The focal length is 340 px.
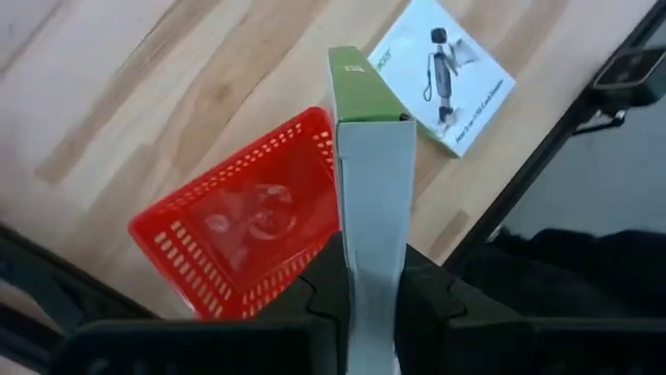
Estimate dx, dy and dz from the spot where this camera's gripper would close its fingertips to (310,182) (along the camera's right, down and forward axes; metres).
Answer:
(-0.032, -0.026, 0.185)

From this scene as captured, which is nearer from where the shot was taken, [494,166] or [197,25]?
[197,25]

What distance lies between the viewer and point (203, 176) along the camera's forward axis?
24.1 cm

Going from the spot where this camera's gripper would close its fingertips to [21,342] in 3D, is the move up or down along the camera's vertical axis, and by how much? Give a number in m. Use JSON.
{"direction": "down", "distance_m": 0.092}

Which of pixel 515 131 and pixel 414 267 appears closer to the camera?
pixel 414 267

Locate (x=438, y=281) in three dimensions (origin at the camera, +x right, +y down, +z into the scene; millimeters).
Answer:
(22, 19, 72)

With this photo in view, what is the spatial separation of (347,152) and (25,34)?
0.970ft

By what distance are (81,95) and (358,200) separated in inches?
10.84

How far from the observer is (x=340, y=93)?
84 millimetres

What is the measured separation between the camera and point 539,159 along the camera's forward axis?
0.35 metres

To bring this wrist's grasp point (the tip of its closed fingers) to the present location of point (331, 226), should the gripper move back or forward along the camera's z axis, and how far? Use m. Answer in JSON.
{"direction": "forward", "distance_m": 0.194}

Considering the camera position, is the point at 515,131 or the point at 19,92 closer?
the point at 19,92

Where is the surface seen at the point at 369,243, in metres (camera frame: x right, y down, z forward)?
(0.007, 0.011, 0.073)

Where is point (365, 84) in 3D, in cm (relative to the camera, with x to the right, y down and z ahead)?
(0.8, -2.9, 9.1)

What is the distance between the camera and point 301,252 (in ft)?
0.99

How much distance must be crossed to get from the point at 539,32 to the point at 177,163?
15.03 inches

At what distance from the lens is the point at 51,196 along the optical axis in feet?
0.83

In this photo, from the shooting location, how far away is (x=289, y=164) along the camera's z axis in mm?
286

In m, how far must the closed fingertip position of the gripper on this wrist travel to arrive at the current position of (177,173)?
0.22

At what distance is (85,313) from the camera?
0.25m

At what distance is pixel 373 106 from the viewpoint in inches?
2.81

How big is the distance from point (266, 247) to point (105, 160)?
14.4 centimetres

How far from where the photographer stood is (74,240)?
0.865 feet

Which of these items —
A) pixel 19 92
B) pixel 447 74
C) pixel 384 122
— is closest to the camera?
pixel 384 122

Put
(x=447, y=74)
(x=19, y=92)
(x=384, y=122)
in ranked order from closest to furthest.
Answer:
(x=384, y=122) < (x=19, y=92) < (x=447, y=74)

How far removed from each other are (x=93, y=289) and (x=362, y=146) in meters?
0.30

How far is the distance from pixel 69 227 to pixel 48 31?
0.473 ft
